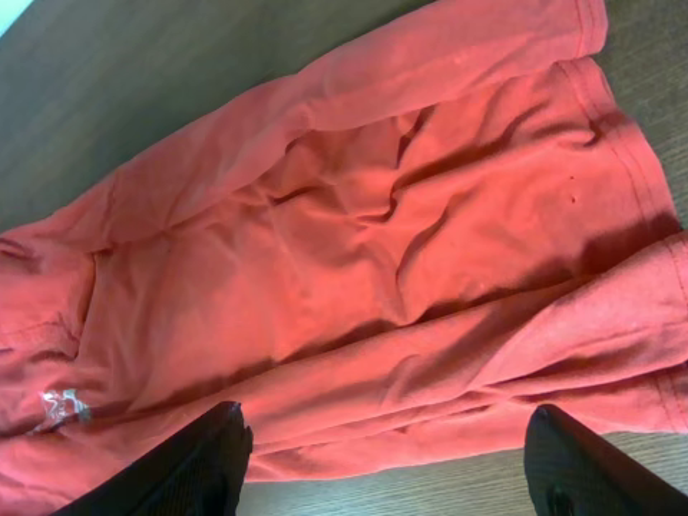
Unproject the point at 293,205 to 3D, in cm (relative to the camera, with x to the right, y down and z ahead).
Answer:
(-3.2, -3.4, 30.8)

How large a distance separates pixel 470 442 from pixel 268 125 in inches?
8.98

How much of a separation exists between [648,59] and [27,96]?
1.676 ft

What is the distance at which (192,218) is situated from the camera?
14.56 inches

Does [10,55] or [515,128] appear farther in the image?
[10,55]

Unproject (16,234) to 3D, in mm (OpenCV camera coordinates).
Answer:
(-308, -22, 465)

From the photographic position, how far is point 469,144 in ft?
0.845

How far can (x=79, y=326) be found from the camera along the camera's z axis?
43.7cm

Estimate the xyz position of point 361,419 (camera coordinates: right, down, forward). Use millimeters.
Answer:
(12, 100, 288)

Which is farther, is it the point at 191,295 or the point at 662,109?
the point at 191,295

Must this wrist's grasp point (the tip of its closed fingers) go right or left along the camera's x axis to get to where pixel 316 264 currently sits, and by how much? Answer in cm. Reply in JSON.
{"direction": "left", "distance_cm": 2.7}

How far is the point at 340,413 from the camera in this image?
295mm

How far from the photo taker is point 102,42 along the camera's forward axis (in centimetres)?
40.7

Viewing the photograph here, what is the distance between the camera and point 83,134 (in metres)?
0.427

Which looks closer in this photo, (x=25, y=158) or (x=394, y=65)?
(x=394, y=65)

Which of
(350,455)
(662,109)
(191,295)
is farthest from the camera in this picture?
(191,295)

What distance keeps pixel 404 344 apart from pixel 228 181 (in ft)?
0.536

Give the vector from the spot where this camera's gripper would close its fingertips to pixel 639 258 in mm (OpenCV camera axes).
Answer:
(133, -34, 116)

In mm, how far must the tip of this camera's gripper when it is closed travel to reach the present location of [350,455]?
235

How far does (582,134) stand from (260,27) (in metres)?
0.230

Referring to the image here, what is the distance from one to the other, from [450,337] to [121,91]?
1.103 ft

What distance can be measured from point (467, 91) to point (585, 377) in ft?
0.533

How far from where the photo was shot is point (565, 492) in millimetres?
75

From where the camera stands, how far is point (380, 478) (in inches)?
12.21

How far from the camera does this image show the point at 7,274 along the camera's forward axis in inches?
17.93

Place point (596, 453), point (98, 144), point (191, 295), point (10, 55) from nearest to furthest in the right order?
1. point (596, 453)
2. point (191, 295)
3. point (98, 144)
4. point (10, 55)

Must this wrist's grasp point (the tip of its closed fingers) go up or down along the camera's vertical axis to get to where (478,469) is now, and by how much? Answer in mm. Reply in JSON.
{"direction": "down", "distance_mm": 95}
